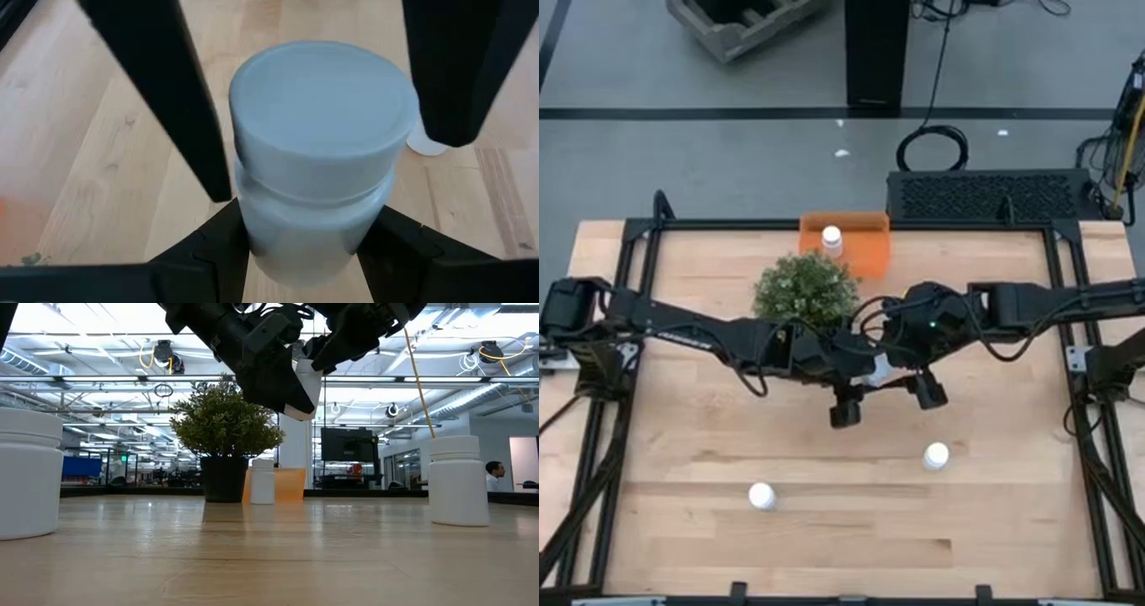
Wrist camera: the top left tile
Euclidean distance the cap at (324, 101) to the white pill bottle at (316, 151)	0.012 m.
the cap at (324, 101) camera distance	0.050 m.
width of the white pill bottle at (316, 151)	0.034 m.
